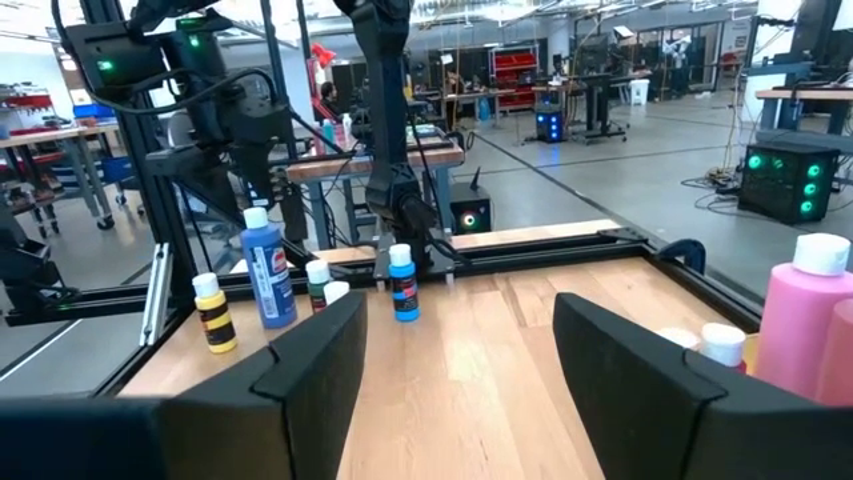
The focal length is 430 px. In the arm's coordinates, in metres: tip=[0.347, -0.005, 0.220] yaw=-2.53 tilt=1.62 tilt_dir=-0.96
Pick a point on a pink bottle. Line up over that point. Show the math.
Pink bottle: pixel (809, 280)
Going straight down, the gripper lands: below the image
Gap right in the image ≈ 0.247 m
Gap up in the image ≈ 0.178 m
Image right, in the arm's axes = (cos(yaw), sin(yaw)) = (cos(-2.53), sin(-2.53)) = (-0.819, -0.574)
Image up, in the arm's axes = (-sin(yaw), cos(yaw)) = (0.574, -0.819)
Move = gap right × image right + gap up × image up = 0.247 × (-0.819, -0.574) + 0.178 × (0.574, -0.819) = (-0.100, -0.288) m
Target = tip + move = (0.347, -0.005) + (-0.100, -0.288) = (0.247, -0.293) m
Length of the move = √((-0.100)² + (-0.288)²) = 0.305 m
Lined up before the move (within 0.02 m)? 0.305 ≥ 0.02, so no
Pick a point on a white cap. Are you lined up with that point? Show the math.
White cap: pixel (821, 252)
Going straight down, the gripper lands: below the image
Gap right in the image ≈ 0.255 m
Gap up in the image ≈ 0.180 m
Image right, in the arm's axes = (cos(yaw), sin(yaw)) = (cos(-2.53), sin(-2.53)) = (-0.819, -0.574)
Image up, in the arm's axes = (-sin(yaw), cos(yaw)) = (0.574, -0.819)
Move = gap right × image right + gap up × image up = 0.255 × (-0.819, -0.574) + 0.180 × (0.574, -0.819) = (-0.106, -0.294) m
Target = tip + move = (0.347, -0.005) + (-0.106, -0.294) = (0.241, -0.299) m
Length of the move = √((-0.106)² + (-0.294)²) = 0.313 m
Lined up (within 0.02 m)? 0.313 ≥ 0.02, so no
